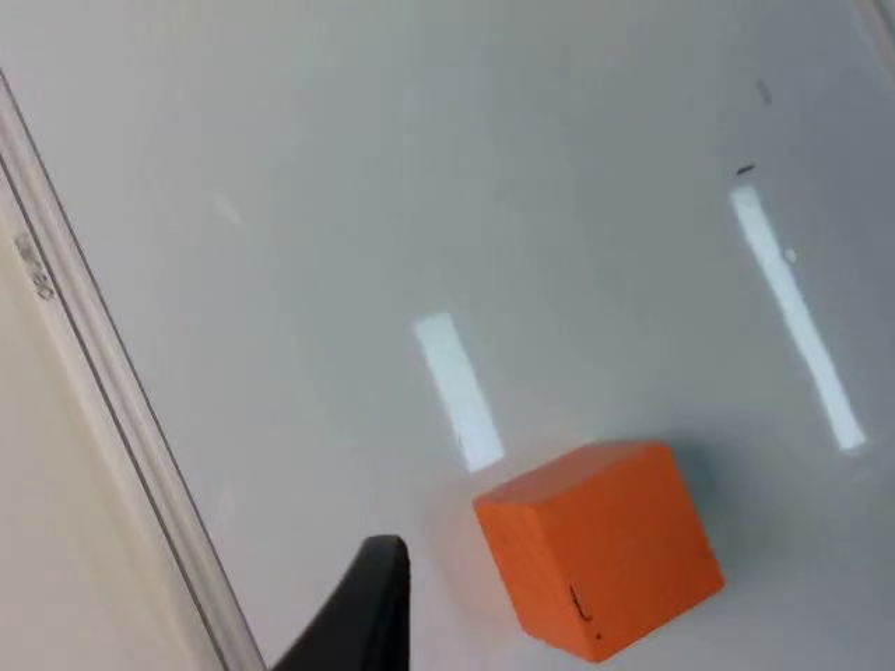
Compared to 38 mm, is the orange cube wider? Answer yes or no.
Yes
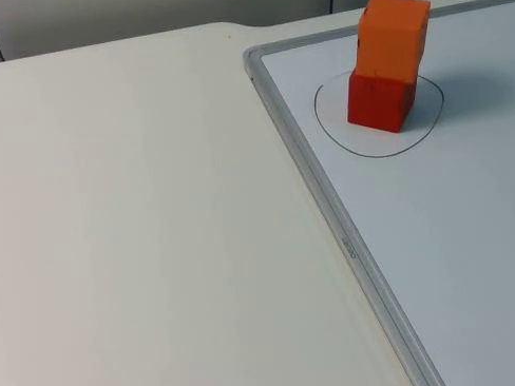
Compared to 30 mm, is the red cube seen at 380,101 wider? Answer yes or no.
Yes
